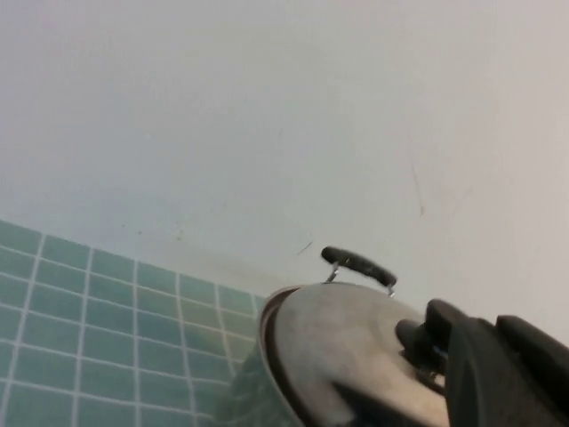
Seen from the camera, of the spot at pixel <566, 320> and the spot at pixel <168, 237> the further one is the spot at pixel <566, 320>.
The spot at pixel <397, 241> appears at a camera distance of 26.0 inches.
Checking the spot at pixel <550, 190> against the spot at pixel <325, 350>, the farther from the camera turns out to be the spot at pixel <550, 190>.
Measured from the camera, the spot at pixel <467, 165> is 24.4 inches away.
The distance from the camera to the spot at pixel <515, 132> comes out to 24.1 inches.
